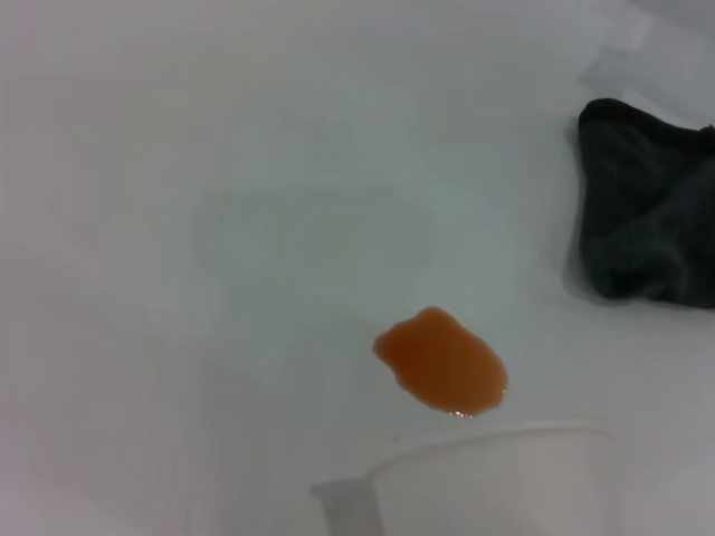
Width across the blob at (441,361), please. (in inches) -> Probably around 1.9 inches.
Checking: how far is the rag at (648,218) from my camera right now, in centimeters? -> It's about 28.8 centimeters away.
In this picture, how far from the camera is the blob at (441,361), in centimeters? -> Around 26.0 centimeters.
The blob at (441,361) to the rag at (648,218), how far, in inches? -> Somewhere around 4.3 inches.
